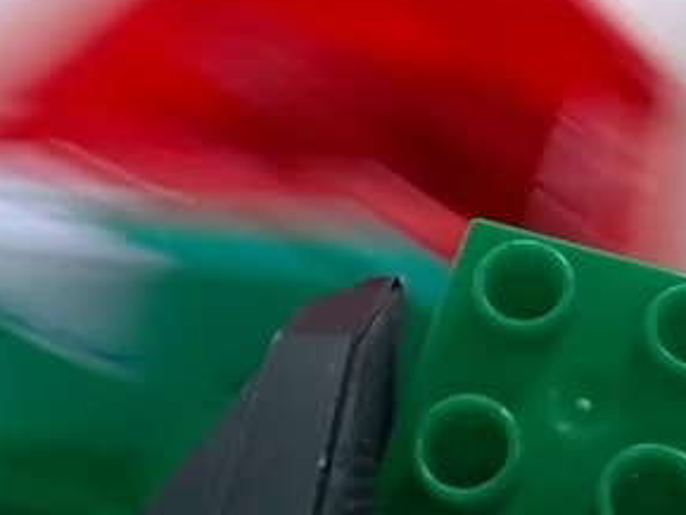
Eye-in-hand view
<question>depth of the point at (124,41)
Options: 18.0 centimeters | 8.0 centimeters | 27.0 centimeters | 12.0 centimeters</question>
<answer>27.0 centimeters</answer>
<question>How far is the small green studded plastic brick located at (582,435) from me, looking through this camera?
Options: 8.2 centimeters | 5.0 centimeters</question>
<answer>8.2 centimeters</answer>
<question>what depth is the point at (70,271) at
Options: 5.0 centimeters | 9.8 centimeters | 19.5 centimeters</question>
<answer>19.5 centimeters</answer>
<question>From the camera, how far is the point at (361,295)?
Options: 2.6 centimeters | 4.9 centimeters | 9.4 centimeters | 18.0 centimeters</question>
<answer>9.4 centimeters</answer>
